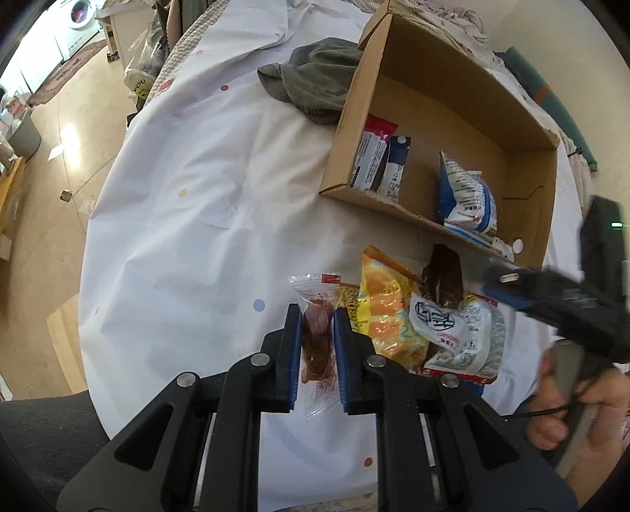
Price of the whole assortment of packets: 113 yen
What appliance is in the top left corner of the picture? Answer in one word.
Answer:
Washer
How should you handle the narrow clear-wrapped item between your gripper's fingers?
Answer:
Grip it gently so that you don't crush what's inside or tear the wrapper.
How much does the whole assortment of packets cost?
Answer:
The whole assortment of packets costs 113 yen.
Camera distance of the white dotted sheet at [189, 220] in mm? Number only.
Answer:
189
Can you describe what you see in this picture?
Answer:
A gripper is at a small clear-wrapped item on a white dotted cloth, next to a pile of packaged items and an open box holding more packets, while a hand holds another gripper device on the right.
